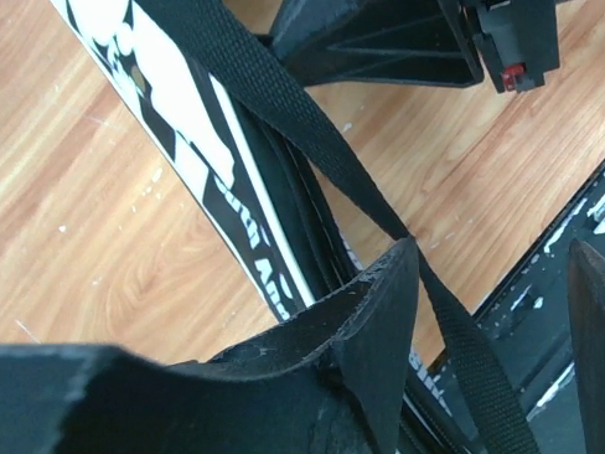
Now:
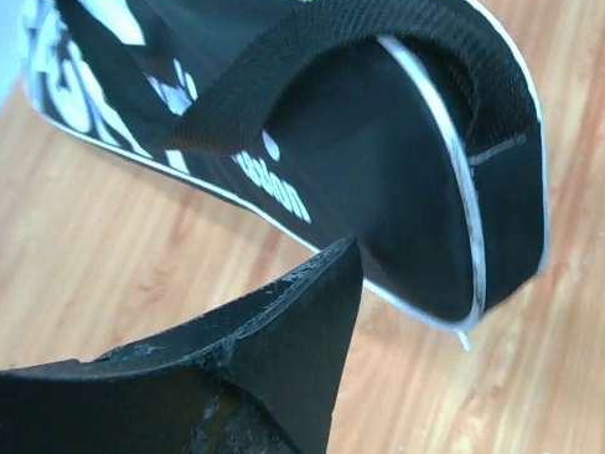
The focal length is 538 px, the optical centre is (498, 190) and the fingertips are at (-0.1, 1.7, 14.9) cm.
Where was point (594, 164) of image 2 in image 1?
[494, 157]
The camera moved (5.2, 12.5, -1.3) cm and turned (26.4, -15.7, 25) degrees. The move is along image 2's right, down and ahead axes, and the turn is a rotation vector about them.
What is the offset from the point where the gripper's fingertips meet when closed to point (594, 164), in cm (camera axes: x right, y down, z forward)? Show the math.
In image 1: (494, 157)
Lens distortion: small
With the camera's turn undone = (494, 157) rotated by (-26.4, 15.7, -25) degrees = (692, 384)
Disparity in y = 384 - 164 = 220 px
Pixels from centre = 384 - 190 = 194 px
Depth = (focal length × move down - pixels from centre × move ahead) / disparity = (538 × 12.5 - 194 × (-1.3)) / 220 = (6725 - (-252.2)) / 220 = 6977.2 / 220 = 31.7 cm
Right of the camera = (x - centre x) × depth / focal length = (594 - 498) × 31.7 / 538 = 5.7 cm
Down from the camera = (y - centre y) × depth / focal length = (164 - 190) × 31.7 / 538 = -1.5 cm
From the fingertips = (right, down, depth) - fingertips = (5.7, -1.5, 31.7) - (-0.1, 1.7, 14.9) = (5.8, -3.2, 16.8) cm
Is that point where the fingertips would close? no
